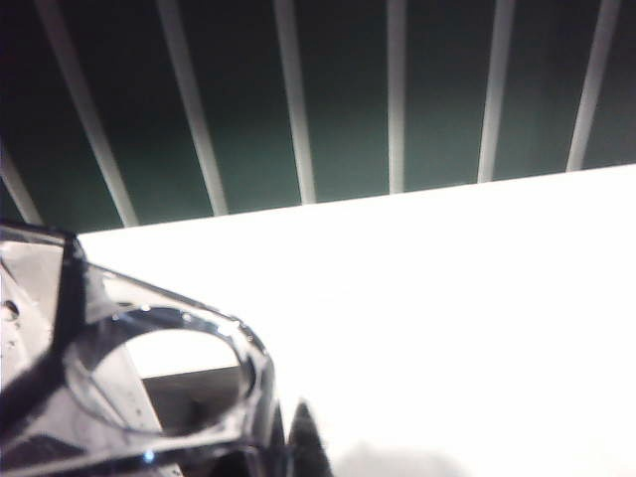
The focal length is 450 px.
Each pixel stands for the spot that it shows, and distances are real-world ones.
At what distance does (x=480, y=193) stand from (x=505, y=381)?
164 mm

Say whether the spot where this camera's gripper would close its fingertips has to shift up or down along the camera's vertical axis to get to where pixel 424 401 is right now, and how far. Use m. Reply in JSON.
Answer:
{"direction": "down", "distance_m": 0.067}

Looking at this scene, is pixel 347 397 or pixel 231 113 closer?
pixel 347 397

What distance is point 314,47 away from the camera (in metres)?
0.323

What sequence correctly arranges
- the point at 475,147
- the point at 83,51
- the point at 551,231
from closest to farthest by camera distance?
the point at 83,51 → the point at 475,147 → the point at 551,231

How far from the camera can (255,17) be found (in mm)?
310

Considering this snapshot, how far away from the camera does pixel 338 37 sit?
1.052ft

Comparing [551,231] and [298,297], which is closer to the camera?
[298,297]

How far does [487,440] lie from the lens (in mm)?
262

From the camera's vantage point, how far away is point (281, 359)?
32.7 centimetres

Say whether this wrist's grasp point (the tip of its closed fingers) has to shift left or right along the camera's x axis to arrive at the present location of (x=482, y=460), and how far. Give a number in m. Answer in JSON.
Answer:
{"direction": "right", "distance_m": 0.097}

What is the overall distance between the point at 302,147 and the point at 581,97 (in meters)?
0.223

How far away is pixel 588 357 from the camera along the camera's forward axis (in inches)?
11.88

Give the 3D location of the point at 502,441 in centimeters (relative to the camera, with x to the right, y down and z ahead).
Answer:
(10.2, 11.7, 26.0)

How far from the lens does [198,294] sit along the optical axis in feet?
1.299

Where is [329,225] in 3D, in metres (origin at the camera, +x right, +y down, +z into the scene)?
(0.005, -0.010, 0.390)

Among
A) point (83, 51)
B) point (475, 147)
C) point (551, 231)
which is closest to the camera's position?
point (83, 51)

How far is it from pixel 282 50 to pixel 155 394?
0.254 meters

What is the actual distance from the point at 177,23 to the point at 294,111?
9.9 cm

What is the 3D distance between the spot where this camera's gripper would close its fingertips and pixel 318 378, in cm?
22.2

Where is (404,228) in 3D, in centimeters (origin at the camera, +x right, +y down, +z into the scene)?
(7.2, -0.8, 39.9)

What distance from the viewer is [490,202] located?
0.389 metres

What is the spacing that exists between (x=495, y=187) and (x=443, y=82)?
0.105 metres

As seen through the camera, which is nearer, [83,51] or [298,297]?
[83,51]

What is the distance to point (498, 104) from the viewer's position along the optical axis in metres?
0.356

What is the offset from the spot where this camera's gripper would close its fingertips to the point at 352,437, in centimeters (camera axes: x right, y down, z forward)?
(2.6, 8.3, 17.6)

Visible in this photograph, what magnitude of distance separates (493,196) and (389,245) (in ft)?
0.323
